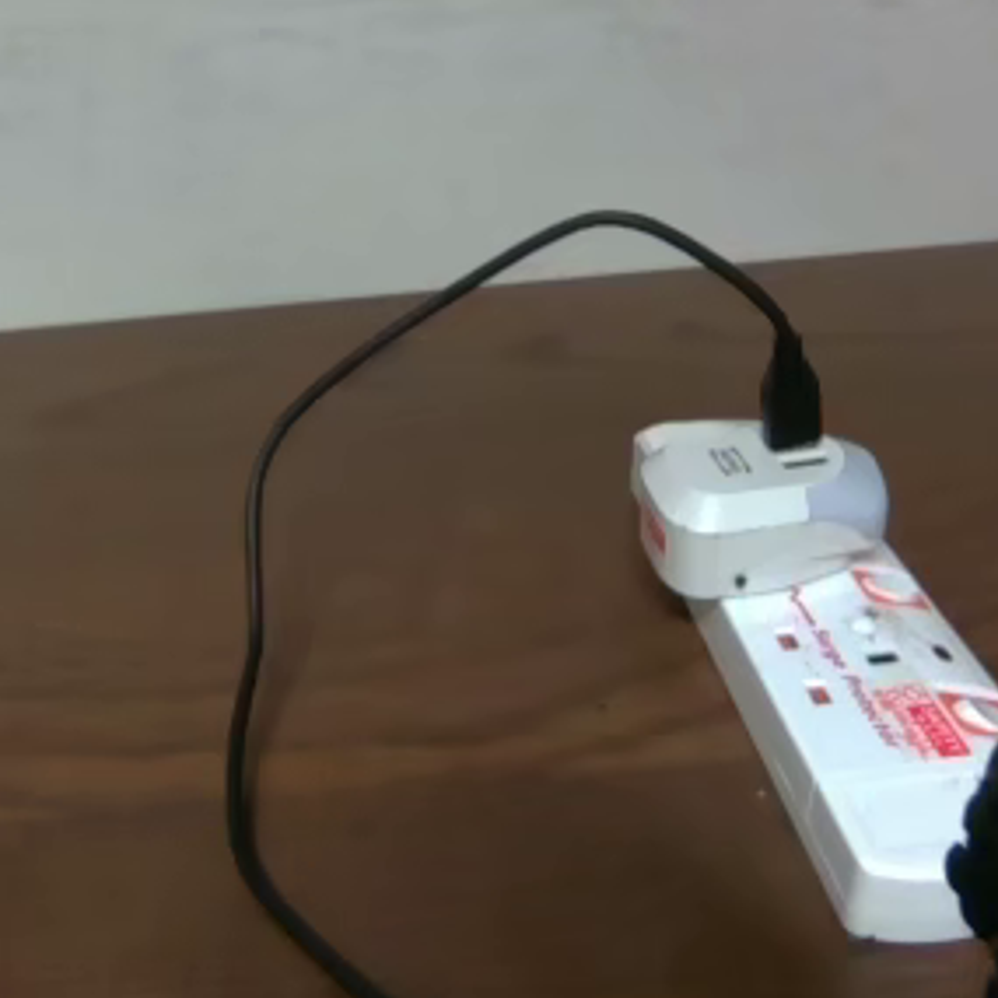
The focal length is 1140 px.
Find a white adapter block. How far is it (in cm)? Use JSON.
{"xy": [880, 716], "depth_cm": 29.5}
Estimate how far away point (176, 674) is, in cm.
37.0
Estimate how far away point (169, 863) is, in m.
0.30
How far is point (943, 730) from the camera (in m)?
0.29
